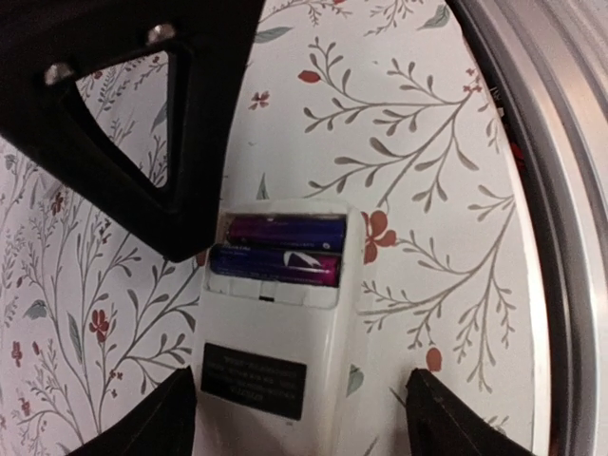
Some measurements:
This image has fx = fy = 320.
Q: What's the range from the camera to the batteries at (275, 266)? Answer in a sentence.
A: Its depth is about 9.6 centimetres.
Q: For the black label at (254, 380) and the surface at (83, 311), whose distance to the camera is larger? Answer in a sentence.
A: The more distant is the surface at (83, 311).
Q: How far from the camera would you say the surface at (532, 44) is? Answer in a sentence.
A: The depth is 11.8 centimetres.
